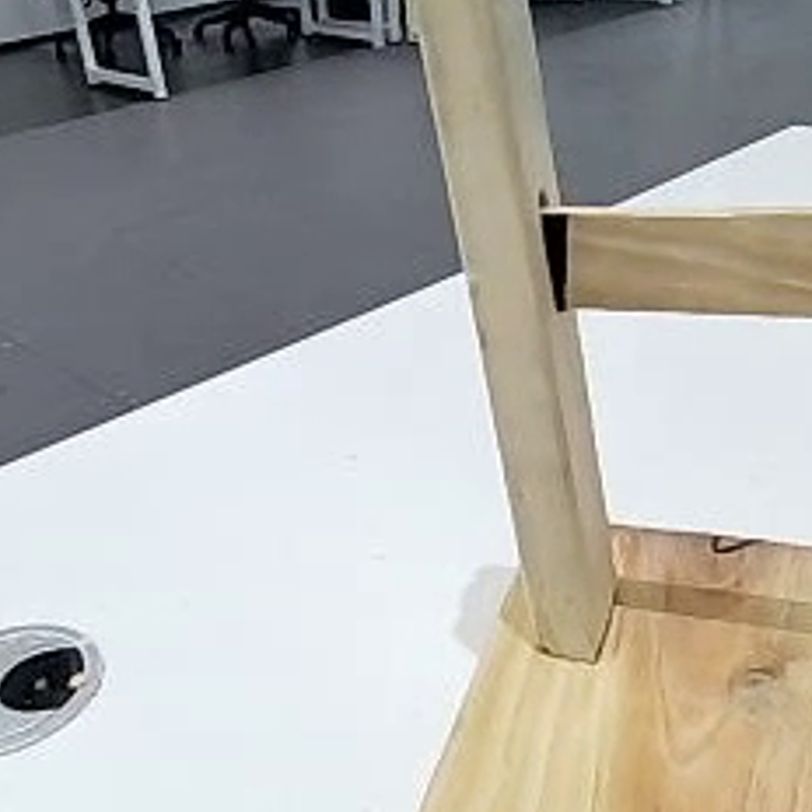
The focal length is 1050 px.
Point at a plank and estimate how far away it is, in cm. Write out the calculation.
Position in the image: (526, 376)
Endpoints: (457, 219), (554, 201)
Size in pixels = sqrt((554 - 457)^2 + (219 - 201)^2) = 99 px
Physical size ≈ 2.2 cm
Depth = focal length * physical size / size in pixels = 1050 * 2.2 / 99 = 23.3 cm
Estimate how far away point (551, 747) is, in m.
0.273
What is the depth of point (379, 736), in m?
0.325
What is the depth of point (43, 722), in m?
0.343
